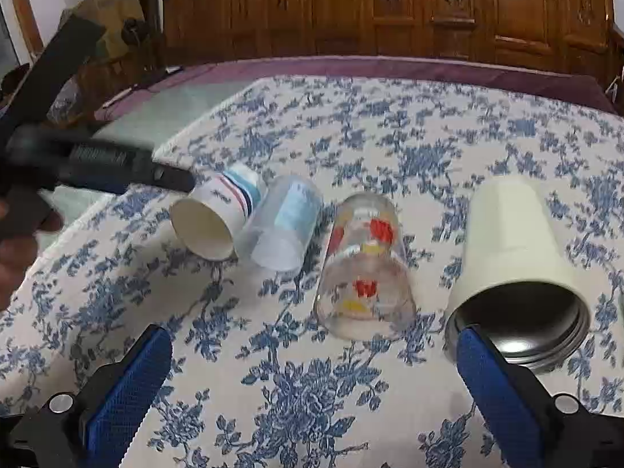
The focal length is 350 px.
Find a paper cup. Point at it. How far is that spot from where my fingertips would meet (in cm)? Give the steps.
Where the fingertips would meet: pixel (316, 328), depth ≈ 12.9 cm
Paper cup: pixel (215, 221), depth ≈ 30.5 cm
Forward = object depth − fingertip depth = 30.5 − 12.9 = 17.6 cm
Right of the fingertips ≈ -8.8 cm
Down from the fingertips ≈ -4.5 cm
Straight-line distance = √(forward² + right² + down²) = √(17.6² + (-8.8)² + (-4.5)²) = 20.2 cm
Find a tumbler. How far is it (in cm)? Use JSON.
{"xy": [516, 258], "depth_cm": 16.5}
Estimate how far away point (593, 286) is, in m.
0.23
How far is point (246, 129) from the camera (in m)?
0.55
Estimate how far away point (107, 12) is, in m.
1.38
